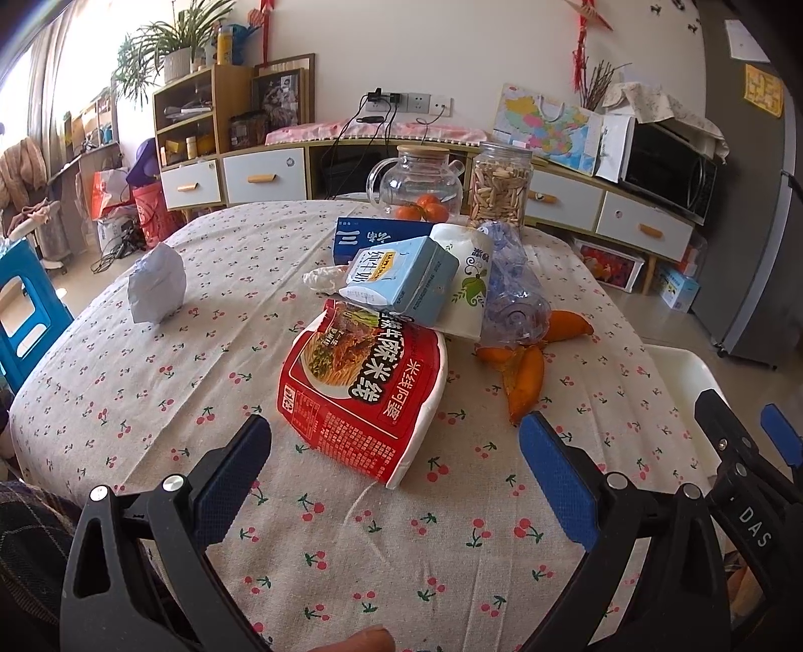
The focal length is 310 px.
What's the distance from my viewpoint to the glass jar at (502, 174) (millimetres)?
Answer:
386 millimeters
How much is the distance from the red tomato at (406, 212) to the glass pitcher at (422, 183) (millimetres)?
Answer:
53 millimeters
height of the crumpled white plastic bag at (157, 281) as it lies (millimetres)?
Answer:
64 millimeters
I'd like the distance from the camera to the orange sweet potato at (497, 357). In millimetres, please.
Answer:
230 millimeters
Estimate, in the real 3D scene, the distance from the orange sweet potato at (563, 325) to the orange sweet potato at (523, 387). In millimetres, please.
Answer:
99 millimeters
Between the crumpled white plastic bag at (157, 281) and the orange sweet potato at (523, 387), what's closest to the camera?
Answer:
the orange sweet potato
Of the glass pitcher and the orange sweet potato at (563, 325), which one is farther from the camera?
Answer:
the glass pitcher
